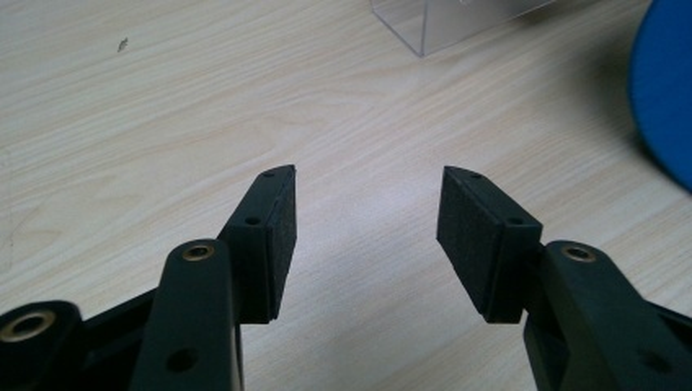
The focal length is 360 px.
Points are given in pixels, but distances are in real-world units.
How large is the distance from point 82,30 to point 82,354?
0.308 metres

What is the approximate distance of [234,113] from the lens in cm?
21.2

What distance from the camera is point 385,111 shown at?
20.3 cm

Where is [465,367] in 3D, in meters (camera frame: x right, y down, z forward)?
(0.045, 0.065, 0.132)

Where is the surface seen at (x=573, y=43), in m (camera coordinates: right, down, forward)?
(0.143, -0.096, 0.221)

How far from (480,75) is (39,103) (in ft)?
0.929

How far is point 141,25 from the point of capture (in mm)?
269

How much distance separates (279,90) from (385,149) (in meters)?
0.080

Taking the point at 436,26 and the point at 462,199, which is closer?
the point at 462,199

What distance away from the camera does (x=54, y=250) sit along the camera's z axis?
17.2cm

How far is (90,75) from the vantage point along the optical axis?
9.53 inches

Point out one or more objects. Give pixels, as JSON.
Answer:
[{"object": "clear plastic box", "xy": [441, 20]}]

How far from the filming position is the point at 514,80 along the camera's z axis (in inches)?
8.18

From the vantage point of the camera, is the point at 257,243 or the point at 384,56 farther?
the point at 384,56

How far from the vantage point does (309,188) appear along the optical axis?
0.180 meters

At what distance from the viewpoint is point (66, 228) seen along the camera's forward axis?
0.179 m

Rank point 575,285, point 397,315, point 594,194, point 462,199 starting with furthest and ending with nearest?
point 594,194, point 397,315, point 462,199, point 575,285

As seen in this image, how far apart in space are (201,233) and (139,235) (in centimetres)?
3.2
